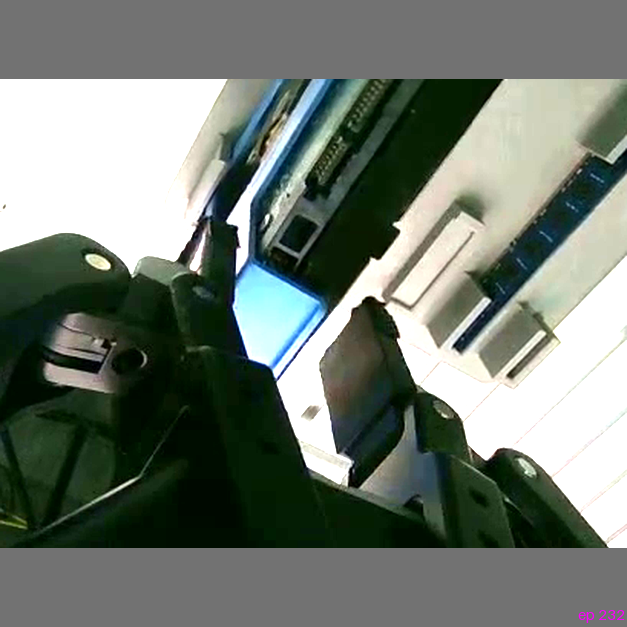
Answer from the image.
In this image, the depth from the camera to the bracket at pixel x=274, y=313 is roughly 140 millimeters.
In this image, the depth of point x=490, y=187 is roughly 291 millimeters.
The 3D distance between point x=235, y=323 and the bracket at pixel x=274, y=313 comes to 34 millimeters.
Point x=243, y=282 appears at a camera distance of 136 millimeters.
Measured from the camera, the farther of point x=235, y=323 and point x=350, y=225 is point x=350, y=225.
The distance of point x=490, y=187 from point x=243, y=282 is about 189 millimeters.
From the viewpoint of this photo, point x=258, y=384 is 89 millimeters away.
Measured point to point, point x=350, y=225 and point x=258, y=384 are 58 millimeters apart.
